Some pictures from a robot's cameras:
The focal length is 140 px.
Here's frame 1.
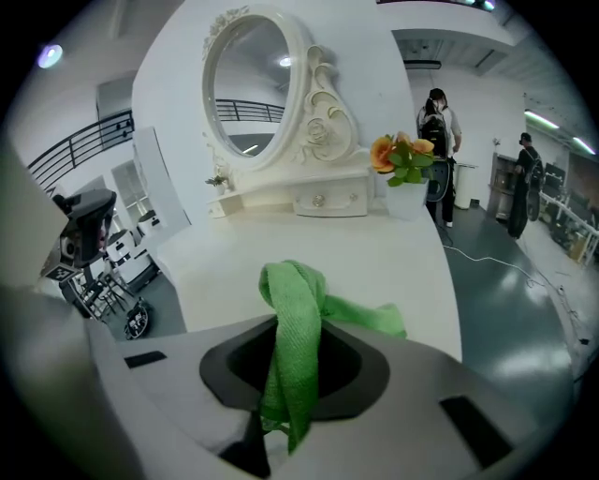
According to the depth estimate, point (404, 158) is 157 millimeters from the camera.
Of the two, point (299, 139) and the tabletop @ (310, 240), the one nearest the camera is the tabletop @ (310, 240).
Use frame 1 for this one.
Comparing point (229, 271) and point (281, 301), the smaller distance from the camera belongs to point (281, 301).
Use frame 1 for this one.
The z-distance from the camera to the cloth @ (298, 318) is 81 millimeters.
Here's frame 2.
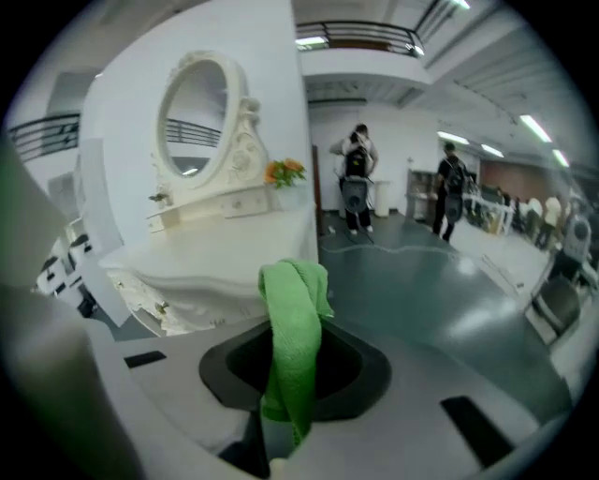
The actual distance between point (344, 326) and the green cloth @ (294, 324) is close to 33 millimeters.
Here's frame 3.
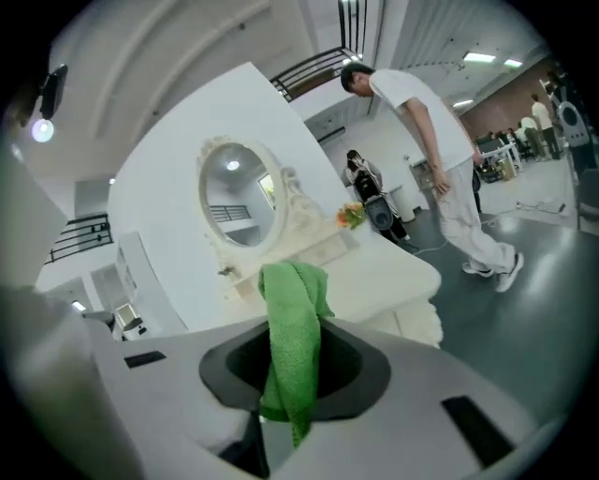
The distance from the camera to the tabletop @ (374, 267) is 302 millimeters.
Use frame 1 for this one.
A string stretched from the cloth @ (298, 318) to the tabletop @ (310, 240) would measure 162 millimeters.
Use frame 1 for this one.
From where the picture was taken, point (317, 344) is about 79 millimeters away.
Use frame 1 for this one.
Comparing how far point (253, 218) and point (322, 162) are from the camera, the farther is point (253, 218).
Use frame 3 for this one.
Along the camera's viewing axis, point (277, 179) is 574 millimeters out.
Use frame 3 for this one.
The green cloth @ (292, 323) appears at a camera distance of 79 millimeters.
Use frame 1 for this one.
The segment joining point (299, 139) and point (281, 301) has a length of 406 millimeters.
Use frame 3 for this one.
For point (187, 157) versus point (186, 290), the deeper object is point (186, 290).
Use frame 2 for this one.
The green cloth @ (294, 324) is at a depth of 77 millimeters.
